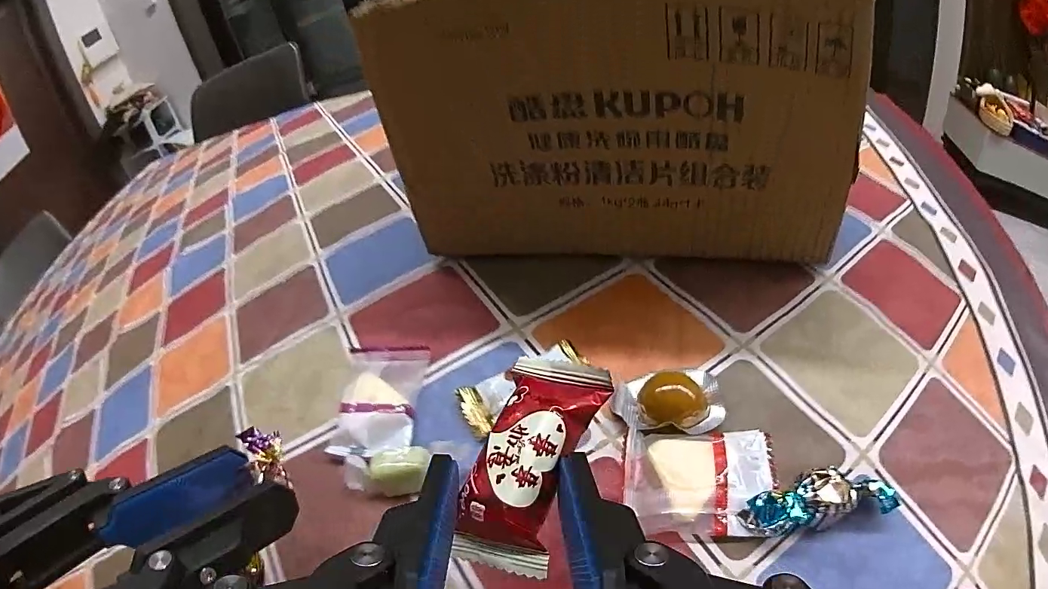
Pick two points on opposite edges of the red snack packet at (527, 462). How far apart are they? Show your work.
Real size ≈ 6.0 cm
Edges: (491, 565), (564, 363)
Size in pixels = √((564 - 491)² + (565 - 363)²) = 215 px
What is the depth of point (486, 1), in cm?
14.9
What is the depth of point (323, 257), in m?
0.306
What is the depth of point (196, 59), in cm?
132.7
